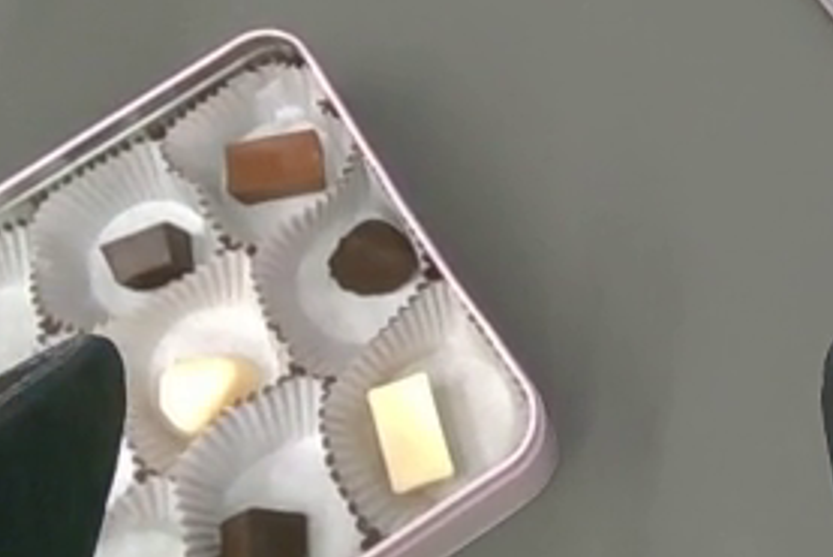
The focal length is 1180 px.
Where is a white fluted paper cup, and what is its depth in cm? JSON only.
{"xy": [434, 338], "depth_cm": 40.3}
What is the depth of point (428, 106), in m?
0.460
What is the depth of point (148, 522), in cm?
39.0
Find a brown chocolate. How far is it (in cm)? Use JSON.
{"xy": [263, 543], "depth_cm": 37.7}
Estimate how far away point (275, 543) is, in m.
0.381
